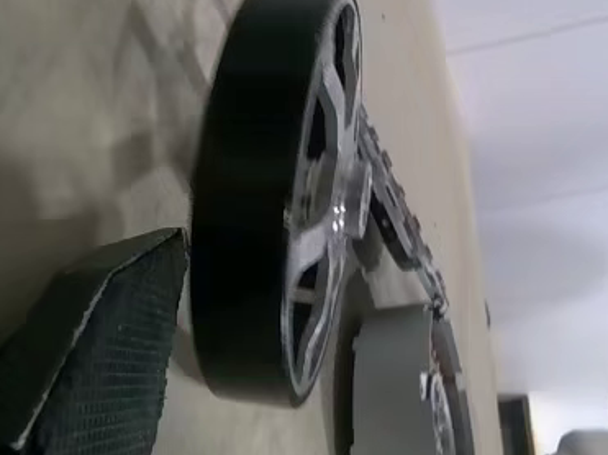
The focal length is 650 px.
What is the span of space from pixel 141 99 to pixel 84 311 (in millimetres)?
54

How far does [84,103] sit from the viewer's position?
99 mm

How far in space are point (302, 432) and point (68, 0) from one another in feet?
0.381

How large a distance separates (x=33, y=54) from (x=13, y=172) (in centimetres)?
1.8

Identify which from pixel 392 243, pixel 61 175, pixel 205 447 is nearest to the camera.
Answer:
pixel 61 175

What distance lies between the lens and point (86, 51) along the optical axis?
10.1 centimetres

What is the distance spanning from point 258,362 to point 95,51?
0.055 meters

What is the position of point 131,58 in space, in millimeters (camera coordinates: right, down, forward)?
(-30, -30, 112)

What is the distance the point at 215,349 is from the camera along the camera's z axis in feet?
0.319

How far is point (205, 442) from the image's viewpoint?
11.7 centimetres

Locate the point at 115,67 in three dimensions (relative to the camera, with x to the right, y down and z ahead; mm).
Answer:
(-31, -27, 107)

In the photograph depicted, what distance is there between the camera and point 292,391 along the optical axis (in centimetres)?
10.6

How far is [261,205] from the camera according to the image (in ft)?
0.288

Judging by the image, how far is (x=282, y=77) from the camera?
0.092 m

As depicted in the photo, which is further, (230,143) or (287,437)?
(287,437)

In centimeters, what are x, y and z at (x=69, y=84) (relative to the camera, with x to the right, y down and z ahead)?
(-3.5, -2.1, 9.6)

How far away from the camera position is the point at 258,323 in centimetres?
9.3

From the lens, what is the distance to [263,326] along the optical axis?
0.093 m

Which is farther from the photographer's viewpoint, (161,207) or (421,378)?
(421,378)

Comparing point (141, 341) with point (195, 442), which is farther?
point (195, 442)

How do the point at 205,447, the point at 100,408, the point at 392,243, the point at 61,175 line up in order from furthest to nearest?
the point at 392,243
the point at 205,447
the point at 61,175
the point at 100,408
